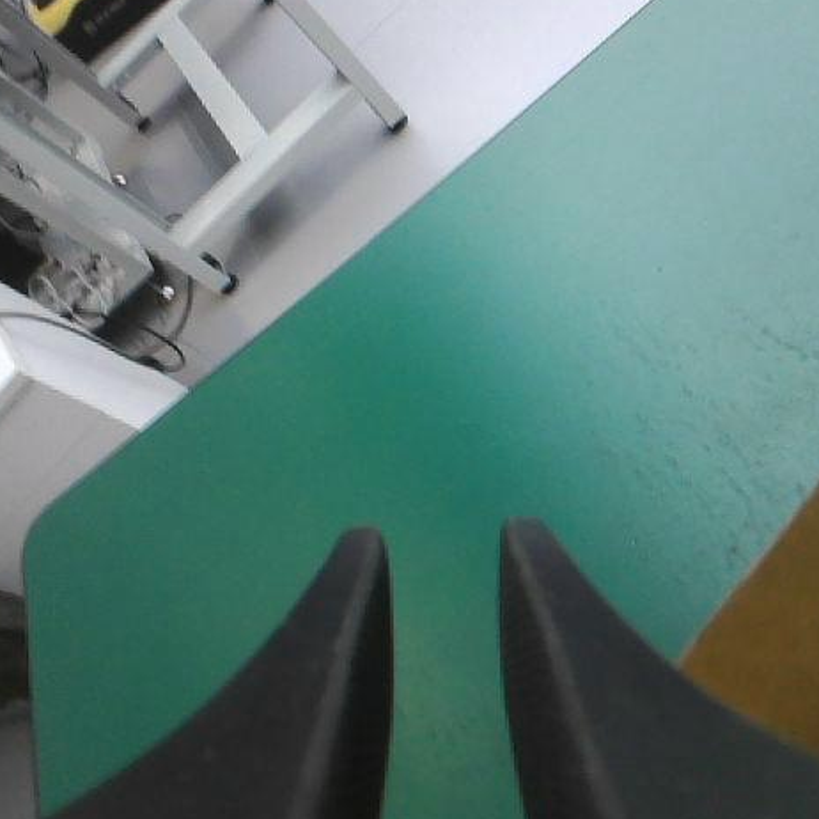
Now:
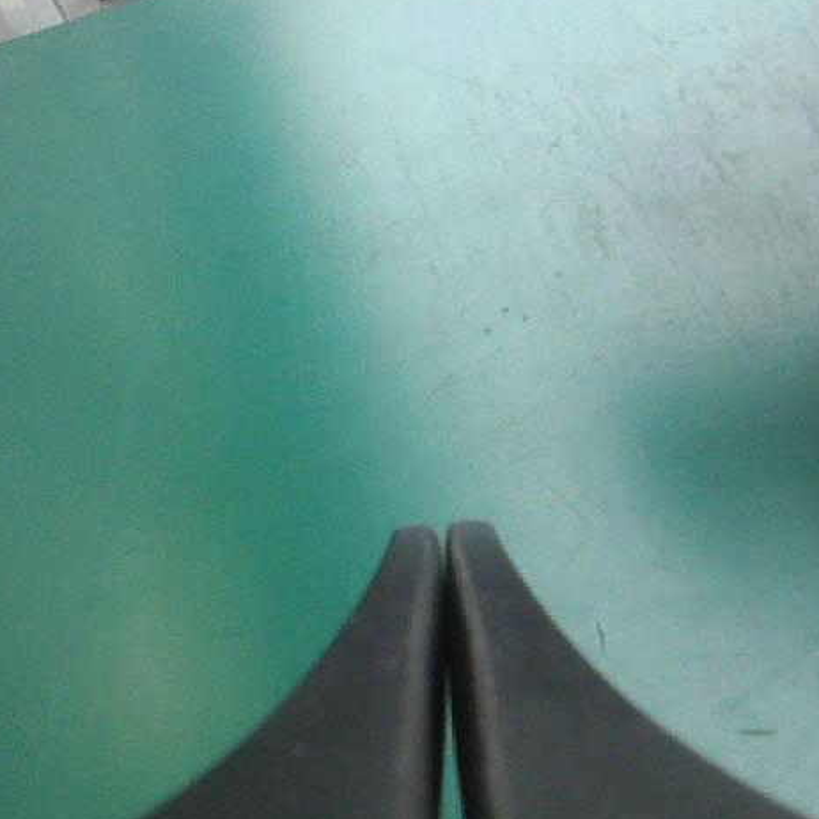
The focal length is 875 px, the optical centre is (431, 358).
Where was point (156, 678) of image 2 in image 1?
out of view
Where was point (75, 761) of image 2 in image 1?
out of view
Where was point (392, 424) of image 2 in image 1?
out of view
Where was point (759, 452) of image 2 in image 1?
out of view
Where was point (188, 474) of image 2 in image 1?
out of view
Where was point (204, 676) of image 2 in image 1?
out of view
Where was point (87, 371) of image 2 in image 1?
out of view
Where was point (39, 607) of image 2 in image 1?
out of view
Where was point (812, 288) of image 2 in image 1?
out of view
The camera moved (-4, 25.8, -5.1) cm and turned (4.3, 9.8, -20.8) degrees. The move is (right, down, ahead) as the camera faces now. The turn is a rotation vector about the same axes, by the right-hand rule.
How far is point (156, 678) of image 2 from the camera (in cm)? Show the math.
In image 1: out of view, so can't triangulate
Depth ≈ 30.9 cm
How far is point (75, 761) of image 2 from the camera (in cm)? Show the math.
In image 1: out of view, so can't triangulate
Depth ≈ 29.5 cm
